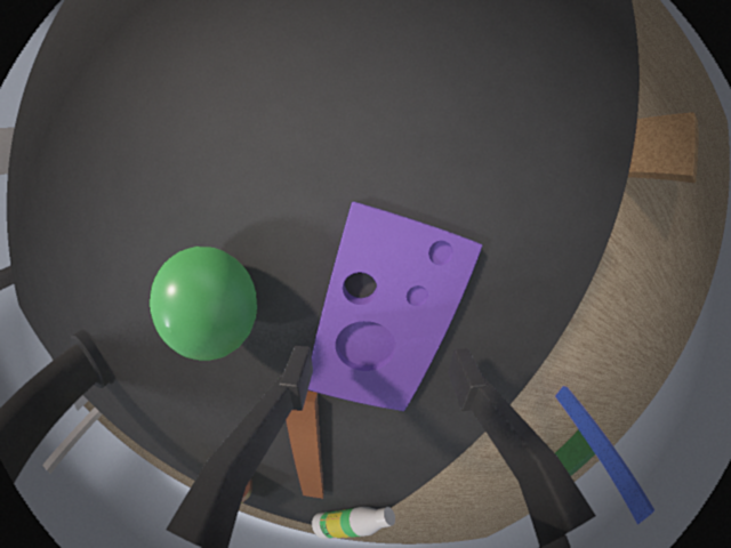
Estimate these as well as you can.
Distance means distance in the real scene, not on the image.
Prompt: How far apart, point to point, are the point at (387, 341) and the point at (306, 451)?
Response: Approx. 146 mm.

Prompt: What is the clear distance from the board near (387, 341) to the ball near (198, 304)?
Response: Approx. 40 mm.

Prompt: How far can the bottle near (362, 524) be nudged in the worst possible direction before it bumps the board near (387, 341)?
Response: Approx. 213 mm.

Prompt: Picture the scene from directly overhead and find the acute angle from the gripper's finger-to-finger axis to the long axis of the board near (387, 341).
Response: Approx. 75 deg.

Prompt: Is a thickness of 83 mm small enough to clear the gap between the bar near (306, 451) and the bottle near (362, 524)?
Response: No.

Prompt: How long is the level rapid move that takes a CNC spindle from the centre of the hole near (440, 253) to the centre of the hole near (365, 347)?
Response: Approx. 76 mm.

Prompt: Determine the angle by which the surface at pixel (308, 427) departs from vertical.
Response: Approx. 90 deg.

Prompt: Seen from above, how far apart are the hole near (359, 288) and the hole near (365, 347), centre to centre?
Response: Approx. 41 mm.

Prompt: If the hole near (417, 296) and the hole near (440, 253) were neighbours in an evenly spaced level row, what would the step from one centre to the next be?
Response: Approx. 29 mm.

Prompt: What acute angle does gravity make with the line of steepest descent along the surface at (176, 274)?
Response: Approx. 40 deg.

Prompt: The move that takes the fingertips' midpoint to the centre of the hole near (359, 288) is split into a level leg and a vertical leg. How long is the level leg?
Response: Approx. 34 mm.

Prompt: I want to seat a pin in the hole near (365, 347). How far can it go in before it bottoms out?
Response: Approx. 7 mm.

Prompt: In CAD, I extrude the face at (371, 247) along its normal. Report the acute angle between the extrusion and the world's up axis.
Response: Approx. 0 deg.

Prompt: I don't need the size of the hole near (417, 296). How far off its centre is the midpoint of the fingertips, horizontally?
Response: Approx. 34 mm.

